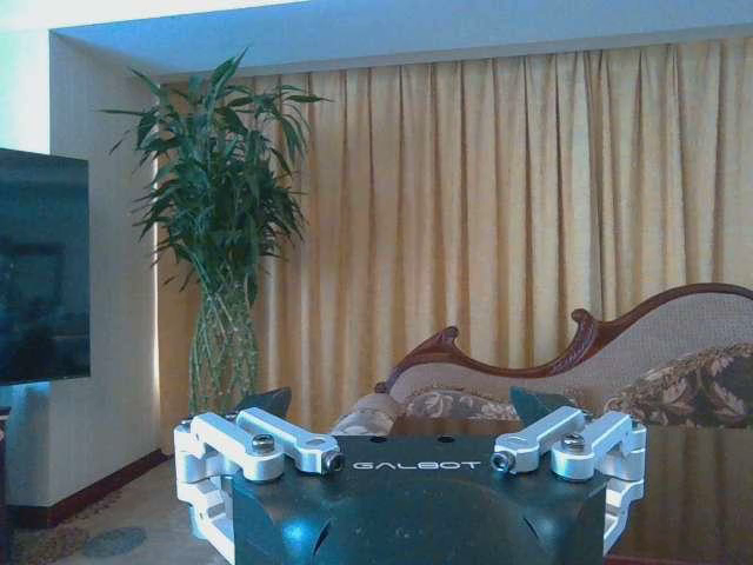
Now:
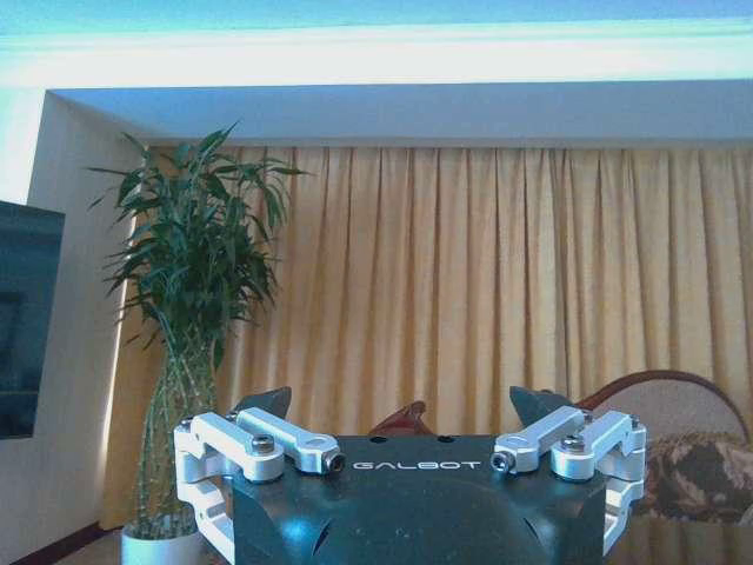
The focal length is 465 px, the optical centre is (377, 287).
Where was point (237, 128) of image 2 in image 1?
[247, 56]
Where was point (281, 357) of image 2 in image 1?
[313, 290]
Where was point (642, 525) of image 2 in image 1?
[681, 435]
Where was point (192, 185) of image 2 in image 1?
[208, 121]
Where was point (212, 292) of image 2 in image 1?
[240, 230]
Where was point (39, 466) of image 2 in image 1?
[101, 402]
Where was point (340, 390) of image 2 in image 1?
[373, 319]
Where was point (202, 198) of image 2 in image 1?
[220, 134]
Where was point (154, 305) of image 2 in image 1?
[185, 246]
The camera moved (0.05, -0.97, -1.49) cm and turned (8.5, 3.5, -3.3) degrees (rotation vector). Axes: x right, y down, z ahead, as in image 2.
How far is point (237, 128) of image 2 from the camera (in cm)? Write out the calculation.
Same point in image 1: (247, 56)
Lens distortion: small
Corrected for the turn = (247, 56) rotated by (-8.5, -3.5, 3.3) degrees = (236, 126)
Parallax in y = 126 − 128 = -2 px, too small to triangulate
Estimated depth ≈ 250.2 cm
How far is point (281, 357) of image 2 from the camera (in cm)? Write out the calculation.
Same point in image 1: (313, 290)
Lens distortion: small
Corrected for the turn = (313, 290) rotated by (-8.5, -3.5, 3.3) degrees = (281, 355)
Parallax in y = 355 − 357 = -2 px, too small to triangulate
Estimated depth ≈ 262.1 cm
